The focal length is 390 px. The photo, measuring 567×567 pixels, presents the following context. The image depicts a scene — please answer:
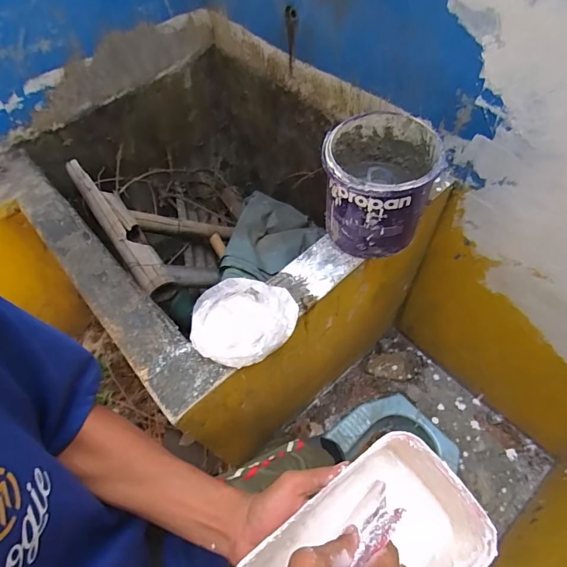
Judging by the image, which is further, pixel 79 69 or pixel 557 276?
pixel 79 69

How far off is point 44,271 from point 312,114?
894 millimetres

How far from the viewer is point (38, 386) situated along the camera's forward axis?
0.30m

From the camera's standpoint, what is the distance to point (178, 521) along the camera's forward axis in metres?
0.36

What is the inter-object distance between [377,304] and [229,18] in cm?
91.6

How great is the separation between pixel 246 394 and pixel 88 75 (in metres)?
0.89

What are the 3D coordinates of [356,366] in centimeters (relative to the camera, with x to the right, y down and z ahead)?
(25.3, 29.0, 136.0)

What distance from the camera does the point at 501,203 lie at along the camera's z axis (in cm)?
78.6

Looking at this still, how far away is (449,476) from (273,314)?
0.36m

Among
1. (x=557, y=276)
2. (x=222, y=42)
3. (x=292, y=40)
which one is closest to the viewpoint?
(x=557, y=276)

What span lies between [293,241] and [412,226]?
0.51 meters

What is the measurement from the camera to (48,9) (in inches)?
32.60

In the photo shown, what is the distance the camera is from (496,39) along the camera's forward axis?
0.61 meters

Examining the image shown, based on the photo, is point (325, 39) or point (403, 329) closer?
point (325, 39)

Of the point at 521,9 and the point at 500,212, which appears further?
the point at 500,212

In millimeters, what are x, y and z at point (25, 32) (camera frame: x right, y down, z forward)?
(-558, -542, 846)

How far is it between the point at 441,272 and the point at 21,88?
1.16 metres

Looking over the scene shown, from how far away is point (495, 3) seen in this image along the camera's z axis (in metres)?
0.58

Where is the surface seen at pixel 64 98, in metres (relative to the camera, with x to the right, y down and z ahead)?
(-0.565, -0.479, 1.011)

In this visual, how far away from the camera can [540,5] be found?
1.757 ft

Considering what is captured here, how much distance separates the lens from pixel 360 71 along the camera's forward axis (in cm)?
90.3

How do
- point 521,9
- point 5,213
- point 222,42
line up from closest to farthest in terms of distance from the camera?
point 521,9 → point 5,213 → point 222,42

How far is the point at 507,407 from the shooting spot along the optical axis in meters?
1.21
